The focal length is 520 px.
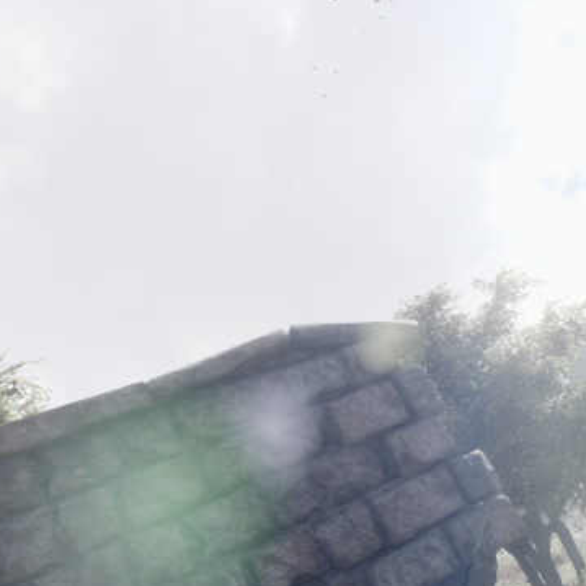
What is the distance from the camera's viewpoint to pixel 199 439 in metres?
3.97

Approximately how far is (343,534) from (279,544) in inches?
18.4

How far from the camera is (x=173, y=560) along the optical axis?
3.42 metres

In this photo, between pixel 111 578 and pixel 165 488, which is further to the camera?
pixel 165 488

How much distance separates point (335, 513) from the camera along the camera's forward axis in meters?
3.74

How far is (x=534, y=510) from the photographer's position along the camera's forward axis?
39.2 feet

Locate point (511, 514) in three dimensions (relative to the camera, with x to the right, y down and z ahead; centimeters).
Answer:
(177, 180, 385)

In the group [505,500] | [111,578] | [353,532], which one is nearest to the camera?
[111,578]

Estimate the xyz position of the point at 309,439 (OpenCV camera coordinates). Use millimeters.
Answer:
(139, 1206, 4071)

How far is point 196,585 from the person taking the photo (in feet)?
11.0

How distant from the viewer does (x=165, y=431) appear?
157 inches

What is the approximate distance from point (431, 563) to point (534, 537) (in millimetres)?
10958

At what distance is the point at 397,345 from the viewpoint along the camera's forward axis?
188 inches

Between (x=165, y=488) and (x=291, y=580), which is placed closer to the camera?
(x=291, y=580)

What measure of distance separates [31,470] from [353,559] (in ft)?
7.73

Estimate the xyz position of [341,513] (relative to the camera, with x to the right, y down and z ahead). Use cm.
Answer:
(38, 169, 374)

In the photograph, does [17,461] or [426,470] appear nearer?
[17,461]

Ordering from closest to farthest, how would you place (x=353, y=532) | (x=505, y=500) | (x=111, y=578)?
(x=111, y=578), (x=353, y=532), (x=505, y=500)

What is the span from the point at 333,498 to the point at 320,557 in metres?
0.45

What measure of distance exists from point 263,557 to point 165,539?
69cm

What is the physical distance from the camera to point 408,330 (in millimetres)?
4835

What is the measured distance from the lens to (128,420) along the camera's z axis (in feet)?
13.1

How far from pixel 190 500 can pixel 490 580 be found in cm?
234
